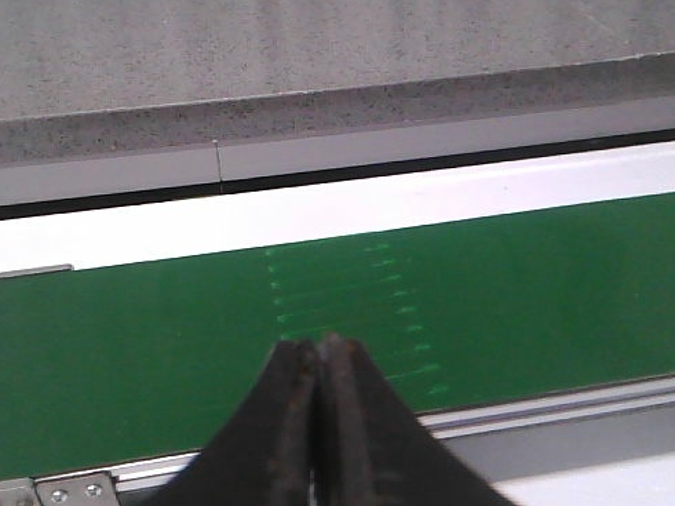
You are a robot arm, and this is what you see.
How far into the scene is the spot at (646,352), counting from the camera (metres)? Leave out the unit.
0.371
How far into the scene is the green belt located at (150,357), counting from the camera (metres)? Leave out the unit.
0.373
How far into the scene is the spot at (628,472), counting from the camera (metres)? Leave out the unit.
0.393
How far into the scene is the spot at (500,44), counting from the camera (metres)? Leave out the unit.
0.622
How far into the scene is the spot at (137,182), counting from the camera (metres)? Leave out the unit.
0.598
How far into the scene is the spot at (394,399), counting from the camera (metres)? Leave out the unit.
0.095
